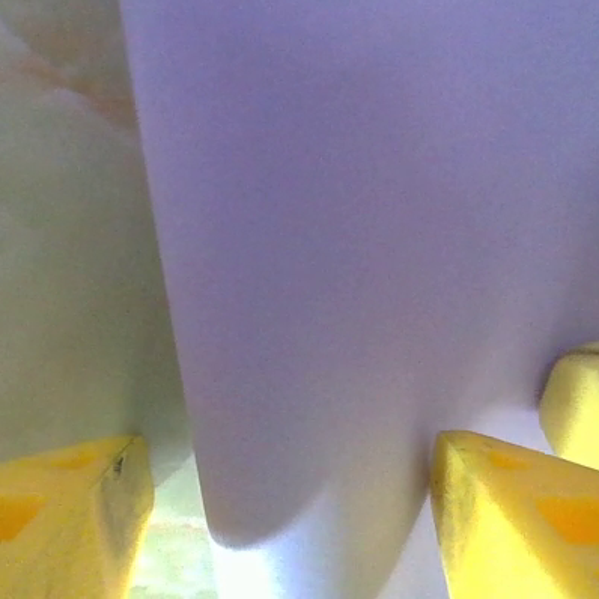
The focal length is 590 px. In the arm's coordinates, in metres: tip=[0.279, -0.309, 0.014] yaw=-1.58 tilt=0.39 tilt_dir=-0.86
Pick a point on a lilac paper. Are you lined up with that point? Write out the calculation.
Lilac paper: pixel (405, 83)
Going straight down, the gripper lands at: (286, 422)
Offset right in the image: about 0.016 m
Offset up in the image: about 0.053 m
Image right, in the arm's axes = (cos(yaw), sin(yaw)) = (cos(-1.58), sin(-1.58)) = (-0.009, -1.000)
Image up, in the arm's axes = (-sin(yaw), cos(yaw)) = (1.000, -0.009)
Move = offset right * image right + offset up * image up = 0.016 * (-0.009, -1.000) + 0.053 * (1.000, -0.009) = (0.053, -0.016) m
New position = tip + move = (0.279, -0.309) + (0.053, -0.016) = (0.332, -0.325) m
Distance to move = sqrt(0.053^2 + (-0.016)^2) = 0.055 m
Lined up (within 0.02 m)? 0.055 >= 0.02, so no
